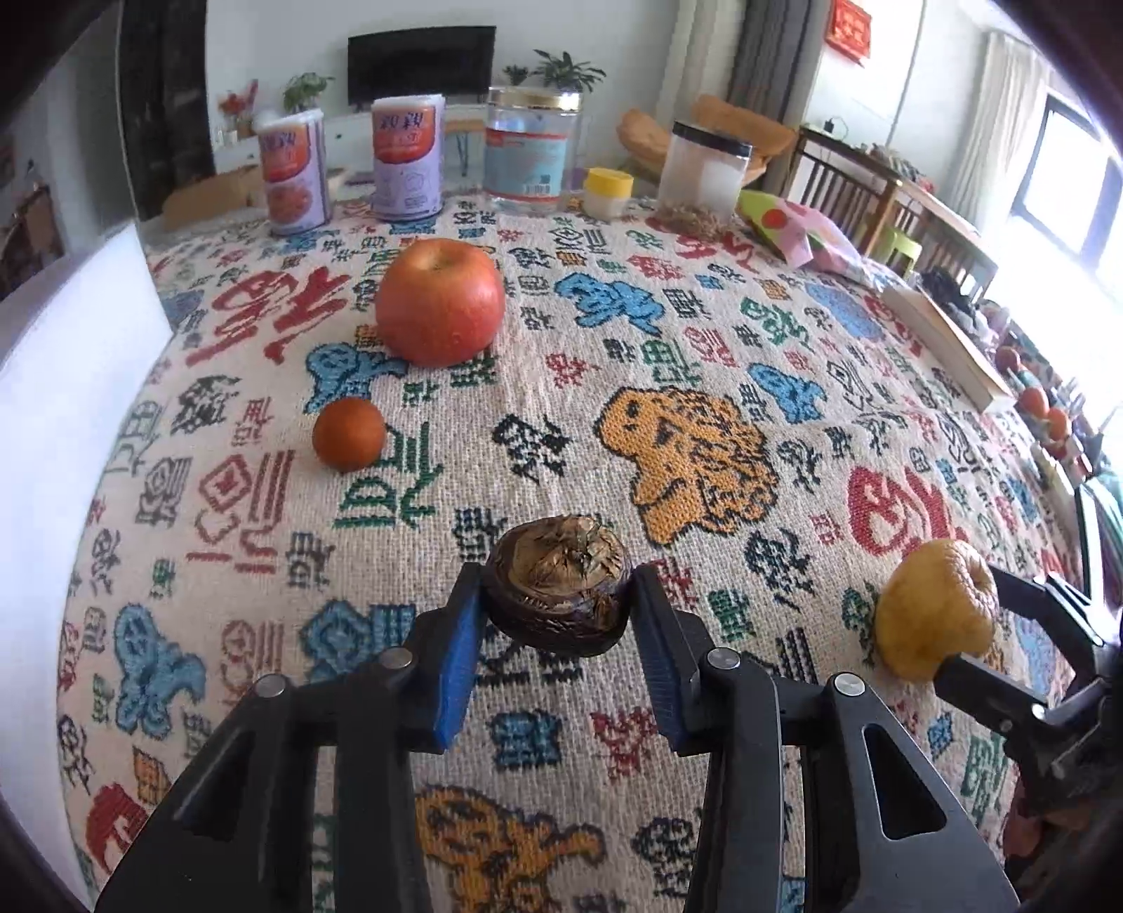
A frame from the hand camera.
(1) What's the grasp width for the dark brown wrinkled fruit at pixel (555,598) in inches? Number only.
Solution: 1.5
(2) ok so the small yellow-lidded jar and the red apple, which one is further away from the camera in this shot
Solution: small yellow-lidded jar
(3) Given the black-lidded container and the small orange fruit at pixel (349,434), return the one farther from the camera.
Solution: black-lidded container
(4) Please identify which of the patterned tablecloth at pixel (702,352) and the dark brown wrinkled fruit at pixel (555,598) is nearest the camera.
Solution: dark brown wrinkled fruit
